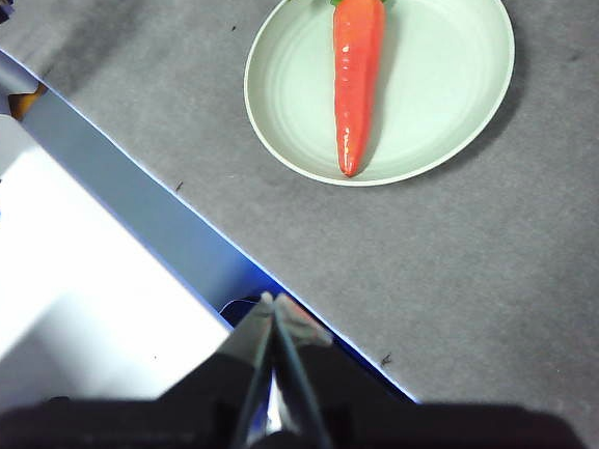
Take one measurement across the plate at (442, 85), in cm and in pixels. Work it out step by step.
Physical size ≈ 19.6 cm
Edge pixels: (245, 104), (514, 57)
Apparent size = √((514 − 245)² + (104 − 57)²) = 273 px
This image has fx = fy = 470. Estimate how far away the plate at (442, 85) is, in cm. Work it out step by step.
Depth = focal length × physical size / apparent size = 470 × 19.6 / 273 = 33.7 cm
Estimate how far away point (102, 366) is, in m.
0.375
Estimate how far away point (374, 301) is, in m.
0.325
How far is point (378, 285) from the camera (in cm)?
32.7
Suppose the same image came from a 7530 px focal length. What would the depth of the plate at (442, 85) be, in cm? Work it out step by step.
Depth = focal length × physical size / apparent size = 7530 × 19.6 / 273 = 540.6 cm
